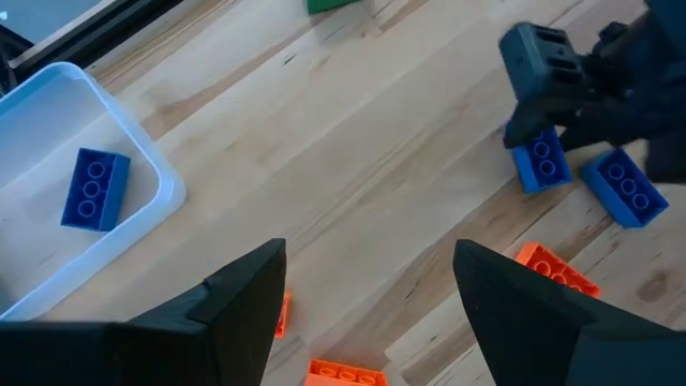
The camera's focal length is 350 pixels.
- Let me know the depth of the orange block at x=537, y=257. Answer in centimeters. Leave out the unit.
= 28.3
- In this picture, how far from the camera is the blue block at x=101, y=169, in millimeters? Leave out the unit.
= 284
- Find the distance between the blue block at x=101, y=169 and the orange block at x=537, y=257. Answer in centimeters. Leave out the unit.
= 36.6
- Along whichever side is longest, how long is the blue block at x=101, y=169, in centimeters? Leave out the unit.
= 6.2
